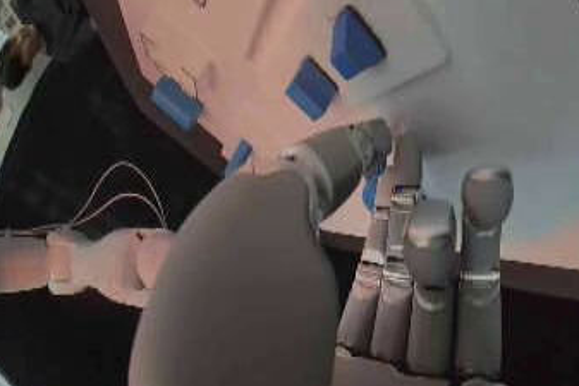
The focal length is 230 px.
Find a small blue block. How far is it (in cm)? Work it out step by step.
Position in the image: (356, 48)
Edges: (335, 25), (367, 67)
Size in pixels = sqrt((367 - 335)^2 + (67 - 25)^2) = 53 px
Actual size ≈ 1.9 cm
Depth = focal length * actual size / size in pixels = 230 * 1.9 / 53 = 8.2 cm
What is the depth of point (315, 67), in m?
0.11
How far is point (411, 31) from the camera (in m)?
0.07
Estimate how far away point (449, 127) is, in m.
0.11
